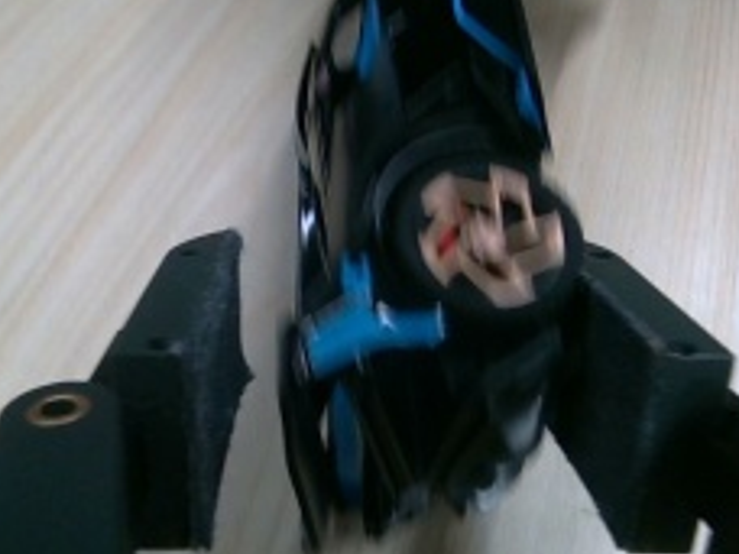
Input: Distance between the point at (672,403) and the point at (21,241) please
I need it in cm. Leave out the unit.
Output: 14.4
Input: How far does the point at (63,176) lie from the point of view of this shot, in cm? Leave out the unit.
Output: 16.8
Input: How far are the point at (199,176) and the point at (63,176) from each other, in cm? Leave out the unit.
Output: 3.4
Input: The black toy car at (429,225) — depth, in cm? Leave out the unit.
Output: 7.4
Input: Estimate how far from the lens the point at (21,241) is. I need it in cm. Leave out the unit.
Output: 15.9
